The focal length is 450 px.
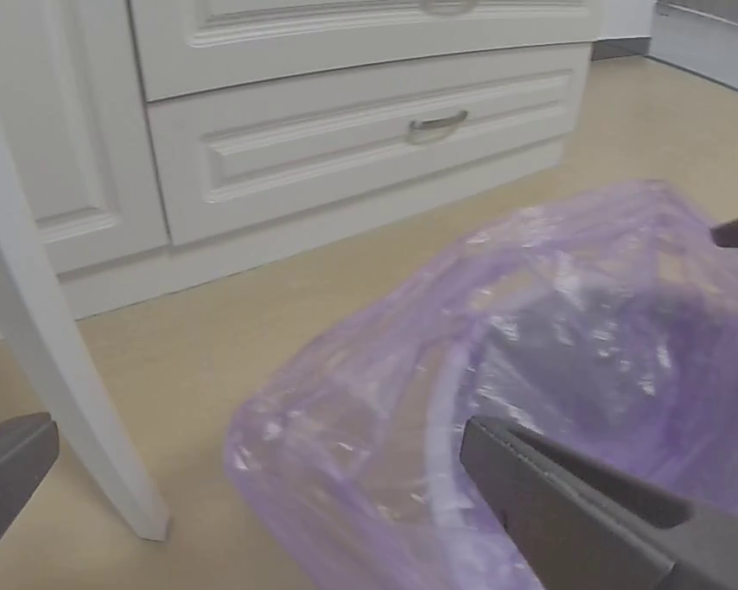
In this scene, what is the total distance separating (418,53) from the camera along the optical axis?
1.725 ft

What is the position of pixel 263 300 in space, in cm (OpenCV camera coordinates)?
(-13.5, 0.9, 57.0)

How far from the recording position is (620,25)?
1752 millimetres

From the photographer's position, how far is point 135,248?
0.469 metres

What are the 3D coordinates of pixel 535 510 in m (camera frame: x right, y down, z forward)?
(0.032, 0.040, 0.081)

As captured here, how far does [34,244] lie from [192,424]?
1.064 feet

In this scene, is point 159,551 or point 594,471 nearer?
point 594,471

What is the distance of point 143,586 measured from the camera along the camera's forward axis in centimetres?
31.1

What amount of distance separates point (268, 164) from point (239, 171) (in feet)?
0.120

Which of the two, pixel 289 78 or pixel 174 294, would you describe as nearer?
pixel 289 78

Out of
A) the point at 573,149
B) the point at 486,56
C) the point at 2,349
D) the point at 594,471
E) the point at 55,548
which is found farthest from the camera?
the point at 573,149

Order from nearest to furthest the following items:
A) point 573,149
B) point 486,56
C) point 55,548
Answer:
point 55,548 → point 486,56 → point 573,149

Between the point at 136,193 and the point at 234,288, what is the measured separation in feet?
0.637

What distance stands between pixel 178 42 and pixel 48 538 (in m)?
0.479

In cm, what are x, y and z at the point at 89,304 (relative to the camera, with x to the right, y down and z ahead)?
(-34.2, 2.3, 48.9)

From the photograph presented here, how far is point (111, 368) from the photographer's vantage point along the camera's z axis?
457mm

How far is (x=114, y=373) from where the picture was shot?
1.486ft

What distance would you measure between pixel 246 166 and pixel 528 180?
59.8 centimetres

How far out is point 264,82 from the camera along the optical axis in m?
0.435

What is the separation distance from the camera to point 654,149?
1.060 meters

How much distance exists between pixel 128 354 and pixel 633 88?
1.827 metres

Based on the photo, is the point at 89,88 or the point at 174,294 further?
the point at 174,294

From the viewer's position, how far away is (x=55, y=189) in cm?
37.0
